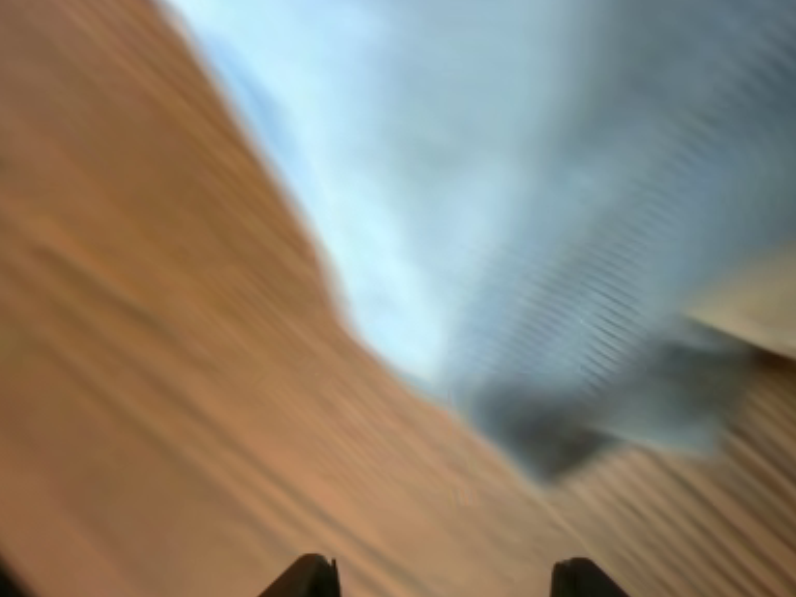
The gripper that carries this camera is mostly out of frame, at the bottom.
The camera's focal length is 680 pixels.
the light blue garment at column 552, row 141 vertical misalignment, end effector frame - 0.054m up
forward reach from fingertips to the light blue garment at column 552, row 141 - 0.051m
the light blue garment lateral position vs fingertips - 0.019m to the right
